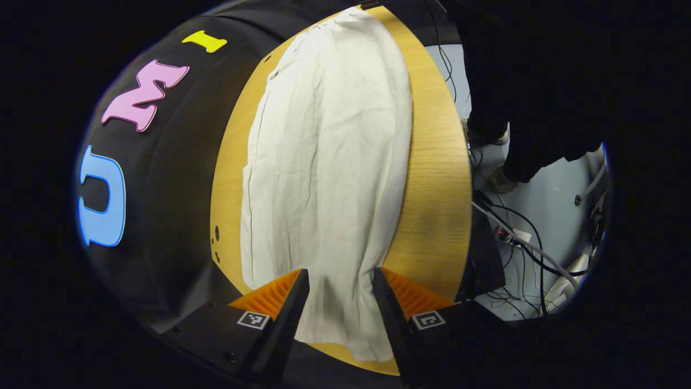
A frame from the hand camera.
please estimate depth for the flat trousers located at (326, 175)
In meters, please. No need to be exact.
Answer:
approximately 0.20 m
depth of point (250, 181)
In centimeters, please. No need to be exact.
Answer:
approximately 31 cm
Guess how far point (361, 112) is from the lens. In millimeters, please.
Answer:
approximately 178 mm
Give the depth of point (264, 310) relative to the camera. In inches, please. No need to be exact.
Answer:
approximately 3 in
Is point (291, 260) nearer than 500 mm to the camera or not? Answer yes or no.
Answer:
yes
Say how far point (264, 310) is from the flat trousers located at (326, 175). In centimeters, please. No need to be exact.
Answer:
approximately 16 cm
